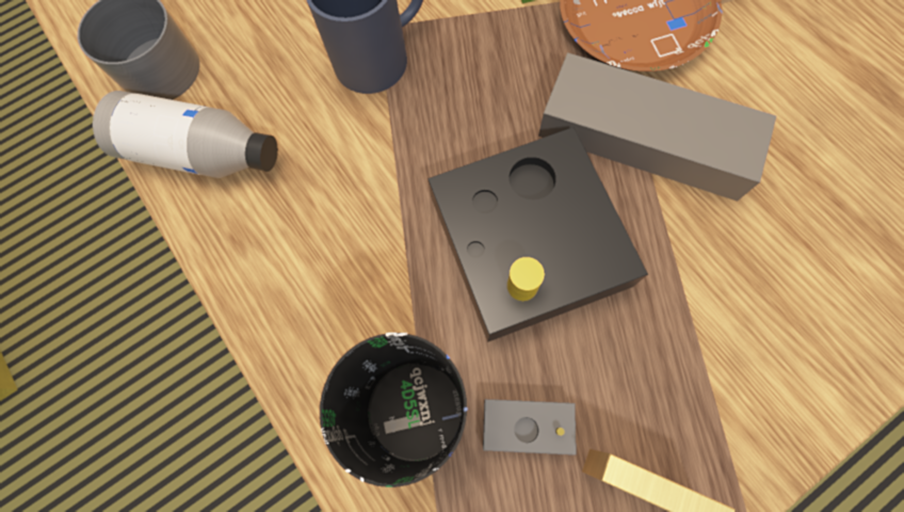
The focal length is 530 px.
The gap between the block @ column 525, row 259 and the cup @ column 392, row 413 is 37 mm.
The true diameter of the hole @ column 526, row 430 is 17 mm.
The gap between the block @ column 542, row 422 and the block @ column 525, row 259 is 43 mm.
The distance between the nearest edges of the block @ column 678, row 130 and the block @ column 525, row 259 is 4 mm.
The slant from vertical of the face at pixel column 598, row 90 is 90 deg.
